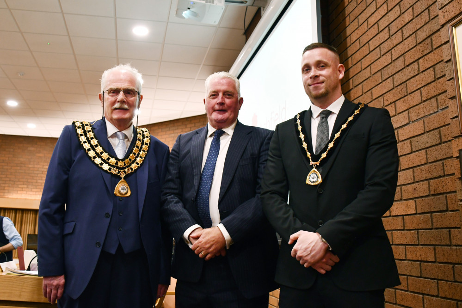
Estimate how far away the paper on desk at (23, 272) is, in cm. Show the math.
Opposite edges: (5, 270), (38, 274)
Physical size ~ 18.7 cm
Apparent size = sqrt((38 - 5)**2 + (274 - 270)**2) = 33 px
Focal length ~ 380 px
Distance = focal length * physical size / apparent size = 380 * 18.7 / 33 = 215.3 cm
